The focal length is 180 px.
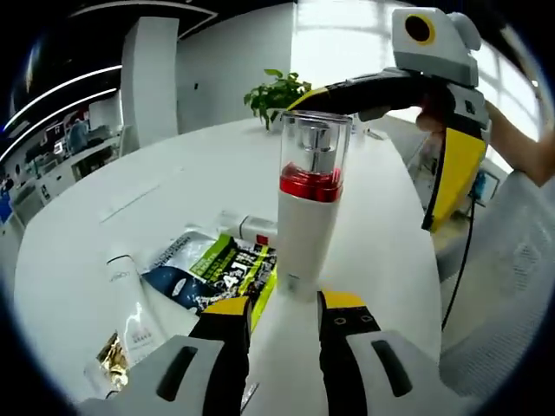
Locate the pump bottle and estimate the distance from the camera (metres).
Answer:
(309,212), 0.113 metres

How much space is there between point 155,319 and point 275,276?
0.142m

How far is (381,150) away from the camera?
0.762m

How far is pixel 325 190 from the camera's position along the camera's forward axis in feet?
0.345

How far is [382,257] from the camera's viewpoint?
0.220 m

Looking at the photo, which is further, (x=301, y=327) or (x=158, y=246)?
(x=158, y=246)

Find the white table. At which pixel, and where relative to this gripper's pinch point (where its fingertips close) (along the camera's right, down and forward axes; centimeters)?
[173,182], offset (-25.4, -11.2, 25.9)

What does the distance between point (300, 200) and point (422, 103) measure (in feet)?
0.501

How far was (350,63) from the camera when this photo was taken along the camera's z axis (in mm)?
1570

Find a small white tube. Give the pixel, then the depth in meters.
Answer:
(247, 229), 0.222 meters

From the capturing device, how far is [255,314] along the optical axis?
0.506 ft

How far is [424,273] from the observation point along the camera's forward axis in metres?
0.188

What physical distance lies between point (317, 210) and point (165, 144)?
3.071 feet

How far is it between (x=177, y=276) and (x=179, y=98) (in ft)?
12.281

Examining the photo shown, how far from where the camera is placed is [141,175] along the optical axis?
0.425 metres

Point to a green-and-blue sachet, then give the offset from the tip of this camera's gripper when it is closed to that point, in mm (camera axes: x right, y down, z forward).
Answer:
[212, 277], offset (-73, 26, 60)

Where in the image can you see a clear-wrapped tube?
(126, 299)

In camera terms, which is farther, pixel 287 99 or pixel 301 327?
pixel 287 99

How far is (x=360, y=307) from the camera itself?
7.9 centimetres

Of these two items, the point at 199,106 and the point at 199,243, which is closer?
the point at 199,243

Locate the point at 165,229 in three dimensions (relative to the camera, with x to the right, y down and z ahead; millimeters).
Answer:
(-183, 33, 248)

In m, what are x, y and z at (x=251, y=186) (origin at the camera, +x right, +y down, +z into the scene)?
(-0.062, -0.044, 0.370)
